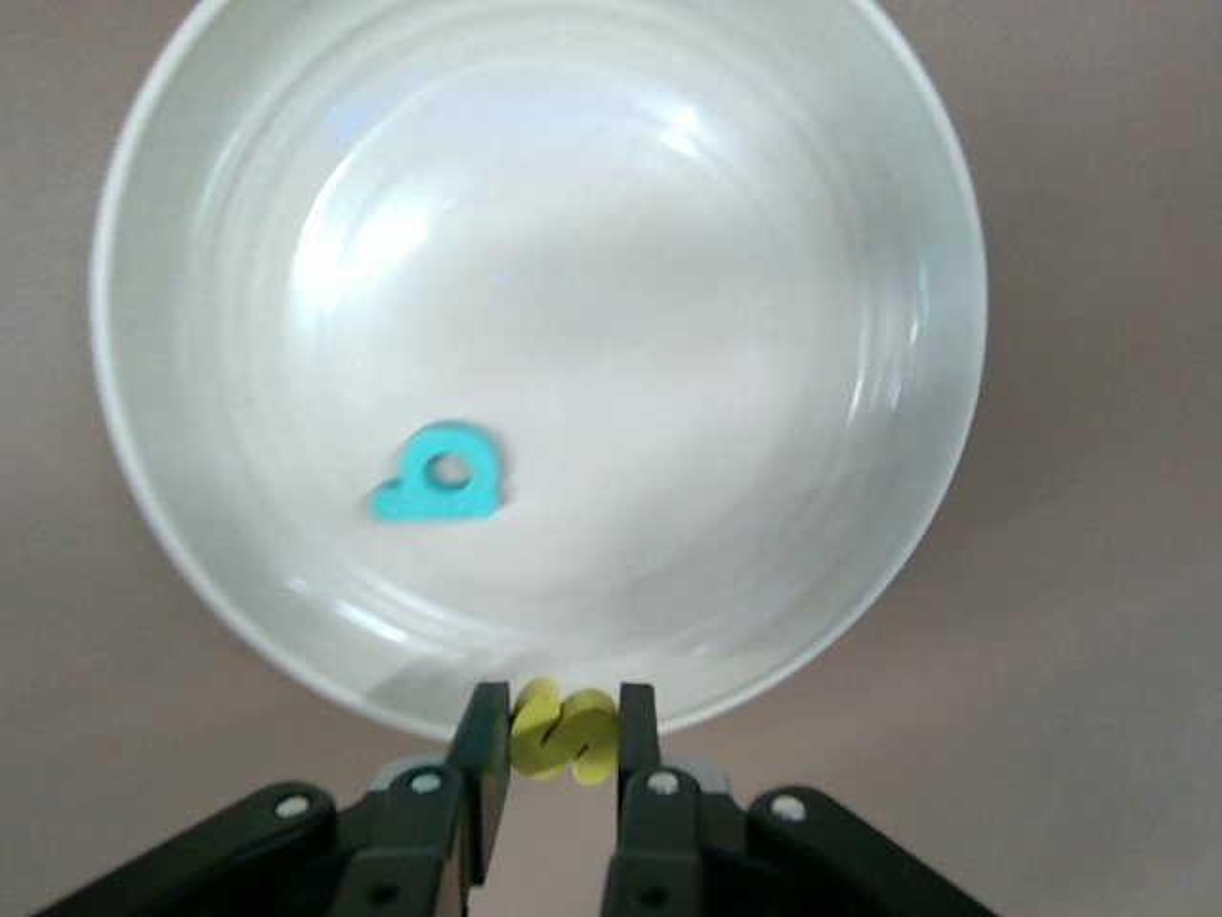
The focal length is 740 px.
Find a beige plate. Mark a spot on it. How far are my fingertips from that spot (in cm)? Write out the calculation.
Where the fingertips would meet: pixel (567, 730), depth ≈ 16.4 cm
Beige plate: pixel (743, 323), depth ≈ 18.8 cm
Ahead = object depth − fingertip depth = 18.8 − 16.4 = 2.4 cm
Right of the fingertips ≈ 4.3 cm
Down from the fingertips ≈ -9.5 cm
Distance = √(ahead² + right² + down²) = √(2.4² + 4.3² + (-9.5)²) = 10.7 cm
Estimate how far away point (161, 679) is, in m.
0.206
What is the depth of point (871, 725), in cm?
23.7
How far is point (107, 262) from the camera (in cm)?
14.7
